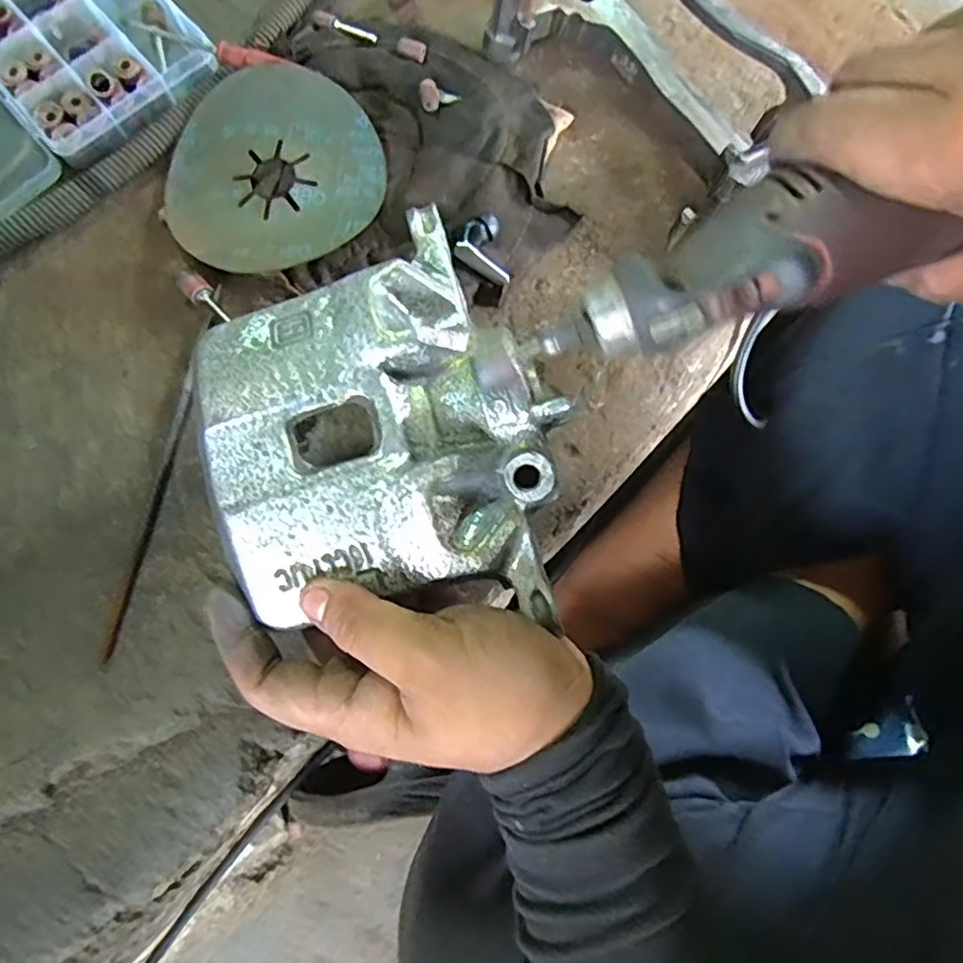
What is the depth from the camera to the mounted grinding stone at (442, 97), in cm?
33.4
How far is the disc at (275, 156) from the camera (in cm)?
32.0
